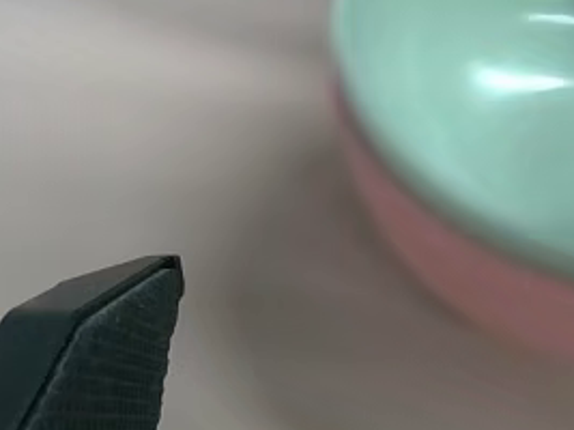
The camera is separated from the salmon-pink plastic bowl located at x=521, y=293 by 156 millimetres.
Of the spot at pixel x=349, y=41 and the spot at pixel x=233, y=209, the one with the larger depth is the spot at pixel x=233, y=209.
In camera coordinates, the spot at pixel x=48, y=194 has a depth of 242 millimetres.
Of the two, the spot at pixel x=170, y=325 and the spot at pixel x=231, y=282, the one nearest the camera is the spot at pixel x=170, y=325.
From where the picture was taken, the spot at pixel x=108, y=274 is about 98 millimetres away.
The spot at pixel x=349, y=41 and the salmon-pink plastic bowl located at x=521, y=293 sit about 71 millimetres from each other.
